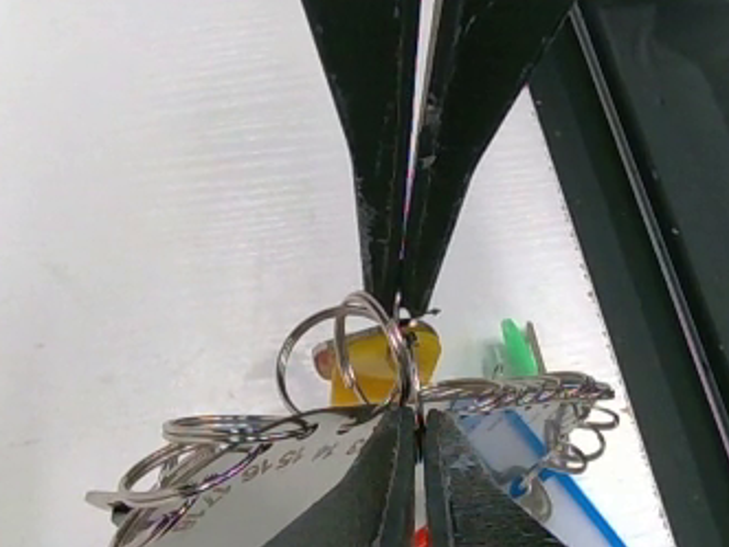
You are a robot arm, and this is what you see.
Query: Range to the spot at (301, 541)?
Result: Approx. 9.0 cm
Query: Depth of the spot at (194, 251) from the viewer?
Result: Approx. 31.1 cm
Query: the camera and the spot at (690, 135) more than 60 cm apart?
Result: No
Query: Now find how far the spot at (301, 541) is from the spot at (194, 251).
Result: Approx. 23.1 cm
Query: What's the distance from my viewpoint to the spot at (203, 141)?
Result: Approx. 33.3 cm
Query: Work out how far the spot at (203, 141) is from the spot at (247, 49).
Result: Approx. 4.7 cm
